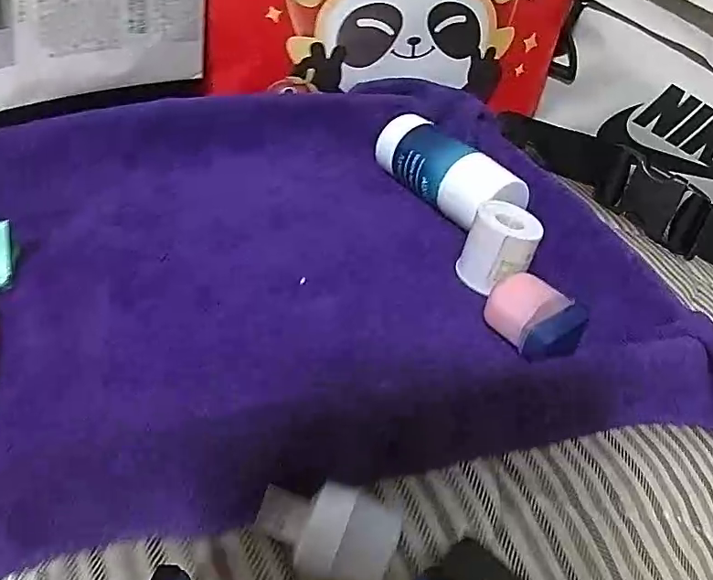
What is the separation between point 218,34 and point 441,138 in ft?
0.41

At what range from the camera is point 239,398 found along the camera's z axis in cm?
16.7

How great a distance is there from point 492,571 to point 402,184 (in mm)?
202

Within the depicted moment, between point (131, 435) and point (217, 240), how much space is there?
0.420ft

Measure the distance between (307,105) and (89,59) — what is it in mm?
115

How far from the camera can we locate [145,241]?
221 millimetres

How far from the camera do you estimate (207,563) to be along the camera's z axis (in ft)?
0.41

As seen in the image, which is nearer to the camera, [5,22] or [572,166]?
[5,22]

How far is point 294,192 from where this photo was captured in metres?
0.27

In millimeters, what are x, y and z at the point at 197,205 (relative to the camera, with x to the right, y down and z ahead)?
(-71, -41, 248)

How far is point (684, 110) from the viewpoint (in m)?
0.33

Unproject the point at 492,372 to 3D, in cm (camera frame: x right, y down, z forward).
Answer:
(3.6, 2.1, 14.6)

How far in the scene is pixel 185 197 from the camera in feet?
0.83

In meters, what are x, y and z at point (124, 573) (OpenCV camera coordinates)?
(-0.058, 0.069, 0.119)

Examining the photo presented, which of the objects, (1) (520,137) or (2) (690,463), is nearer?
(2) (690,463)

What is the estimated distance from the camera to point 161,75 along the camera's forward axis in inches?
10.45

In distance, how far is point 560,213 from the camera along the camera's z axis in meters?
0.26

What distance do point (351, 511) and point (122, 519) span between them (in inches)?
2.18

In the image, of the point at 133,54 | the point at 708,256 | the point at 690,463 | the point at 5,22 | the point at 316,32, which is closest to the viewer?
the point at 690,463

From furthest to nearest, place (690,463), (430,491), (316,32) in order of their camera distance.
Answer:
(316,32) → (690,463) → (430,491)

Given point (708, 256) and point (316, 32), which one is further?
point (708, 256)

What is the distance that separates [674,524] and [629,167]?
0.805 ft

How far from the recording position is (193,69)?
274 mm
